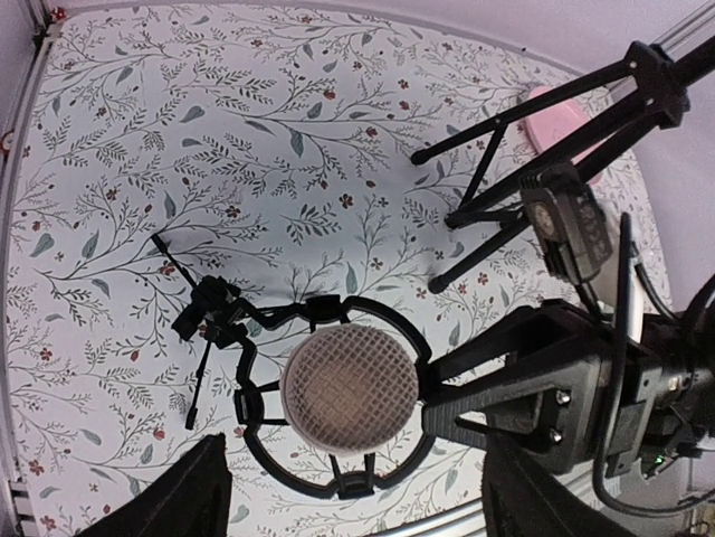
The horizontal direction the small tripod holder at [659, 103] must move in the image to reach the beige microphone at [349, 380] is left.
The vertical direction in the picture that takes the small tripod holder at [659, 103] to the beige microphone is down.
